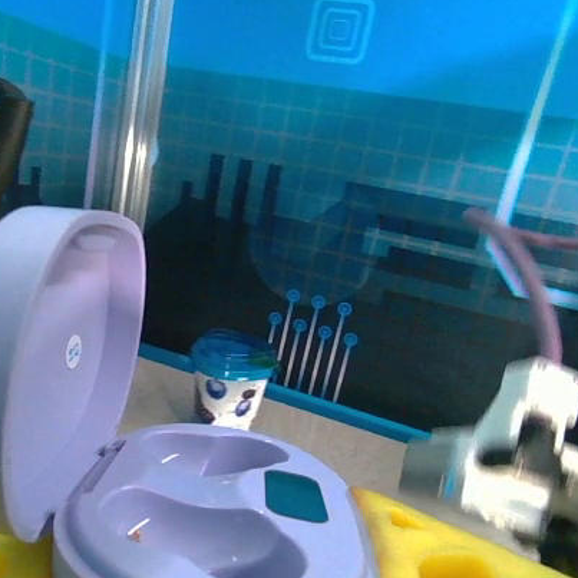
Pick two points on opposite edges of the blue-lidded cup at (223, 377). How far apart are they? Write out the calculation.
Physical size ≈ 7.7 cm
Edge pixels: (196, 372), (266, 385)
Size in the image = sqrt((266 - 196)^2 + (385 - 372)^2) = 71 px
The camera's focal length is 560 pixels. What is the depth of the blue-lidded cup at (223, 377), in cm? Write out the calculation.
Depth = focal length * physical size / size in the image = 560 * 7.7 / 71 = 60.7 cm
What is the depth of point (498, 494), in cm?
18.5
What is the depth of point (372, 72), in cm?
69.1
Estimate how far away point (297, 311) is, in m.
0.793
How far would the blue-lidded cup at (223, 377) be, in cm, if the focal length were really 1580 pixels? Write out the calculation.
Depth = focal length * physical size / size in the image = 1580 * 7.7 / 71 = 171.4 cm
